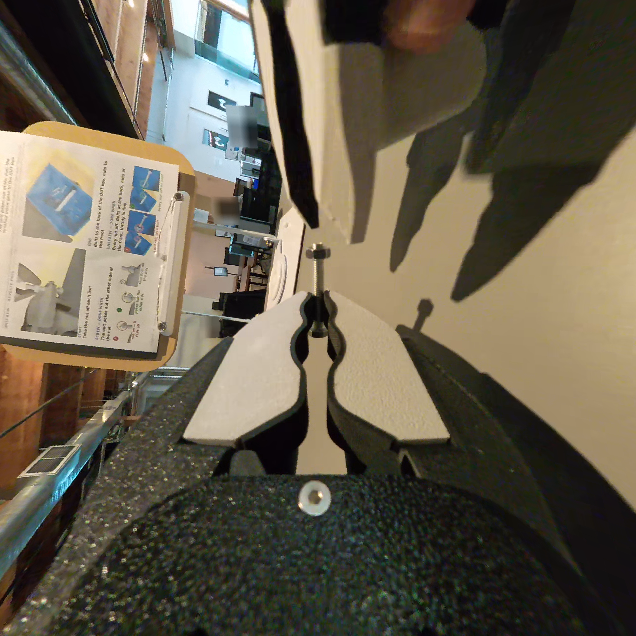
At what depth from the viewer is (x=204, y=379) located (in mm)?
79

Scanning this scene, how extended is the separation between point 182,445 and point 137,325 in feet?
1.35

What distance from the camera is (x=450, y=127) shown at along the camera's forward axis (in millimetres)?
141

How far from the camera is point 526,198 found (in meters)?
0.10

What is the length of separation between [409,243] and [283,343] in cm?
10.7

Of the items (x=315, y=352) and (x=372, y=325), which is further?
(x=315, y=352)

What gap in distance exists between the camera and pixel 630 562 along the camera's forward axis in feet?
0.22

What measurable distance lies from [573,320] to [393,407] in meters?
0.07

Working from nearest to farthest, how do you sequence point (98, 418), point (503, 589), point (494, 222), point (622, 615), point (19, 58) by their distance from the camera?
point (503, 589)
point (622, 615)
point (494, 222)
point (19, 58)
point (98, 418)

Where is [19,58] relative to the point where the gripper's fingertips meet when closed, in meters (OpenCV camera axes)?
(-2.068, -1.790, 1.706)

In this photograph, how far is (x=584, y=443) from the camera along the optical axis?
0.08 m

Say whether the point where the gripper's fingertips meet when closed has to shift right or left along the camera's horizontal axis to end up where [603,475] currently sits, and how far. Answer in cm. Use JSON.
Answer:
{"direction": "right", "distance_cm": 7.9}

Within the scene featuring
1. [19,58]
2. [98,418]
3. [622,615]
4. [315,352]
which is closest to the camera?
[622,615]

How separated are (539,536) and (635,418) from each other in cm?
4.9

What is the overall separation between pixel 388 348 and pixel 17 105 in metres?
4.45

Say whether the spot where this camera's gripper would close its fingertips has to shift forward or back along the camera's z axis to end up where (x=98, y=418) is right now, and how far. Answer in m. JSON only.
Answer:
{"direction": "forward", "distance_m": 4.641}

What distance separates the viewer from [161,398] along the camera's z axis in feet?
0.24

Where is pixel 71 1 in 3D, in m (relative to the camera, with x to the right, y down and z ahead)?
(-2.047, -2.621, 2.212)

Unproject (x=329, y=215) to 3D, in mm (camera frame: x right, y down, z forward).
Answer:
(4, -38, 98)

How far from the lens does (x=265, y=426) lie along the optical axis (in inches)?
2.61

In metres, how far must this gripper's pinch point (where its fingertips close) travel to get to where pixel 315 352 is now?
0.13

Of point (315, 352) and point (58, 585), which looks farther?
point (315, 352)

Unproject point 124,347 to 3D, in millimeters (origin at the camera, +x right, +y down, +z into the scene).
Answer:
(-287, 44, 395)

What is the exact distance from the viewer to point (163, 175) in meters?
0.39

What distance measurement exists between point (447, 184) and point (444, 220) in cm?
2.0

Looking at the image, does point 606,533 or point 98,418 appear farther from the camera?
point 98,418

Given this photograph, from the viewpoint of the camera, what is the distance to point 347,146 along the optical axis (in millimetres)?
79
